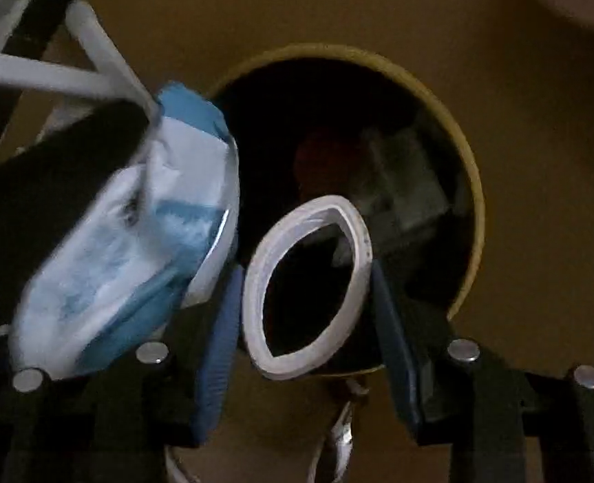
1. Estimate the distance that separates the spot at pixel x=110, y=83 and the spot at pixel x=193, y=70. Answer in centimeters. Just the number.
16.5
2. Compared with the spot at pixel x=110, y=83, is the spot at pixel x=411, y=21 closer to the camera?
yes
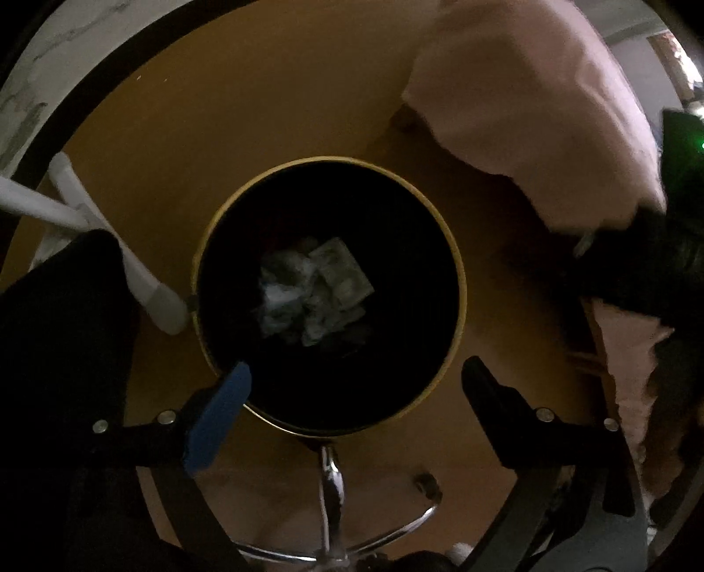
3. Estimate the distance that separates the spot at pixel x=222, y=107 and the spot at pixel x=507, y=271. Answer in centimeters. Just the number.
77.9
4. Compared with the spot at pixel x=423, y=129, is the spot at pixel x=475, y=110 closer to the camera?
yes
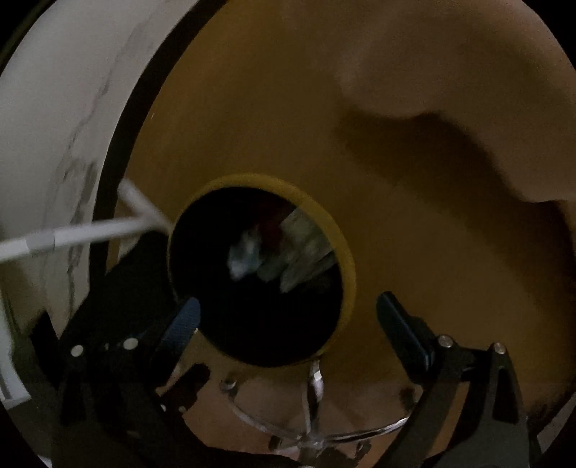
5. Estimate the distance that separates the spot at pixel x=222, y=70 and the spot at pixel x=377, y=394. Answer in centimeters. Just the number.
110.5
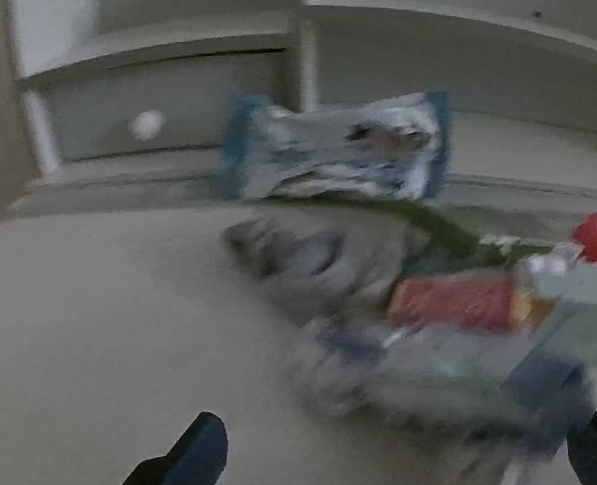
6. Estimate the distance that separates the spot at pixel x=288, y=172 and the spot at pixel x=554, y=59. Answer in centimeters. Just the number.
33.4
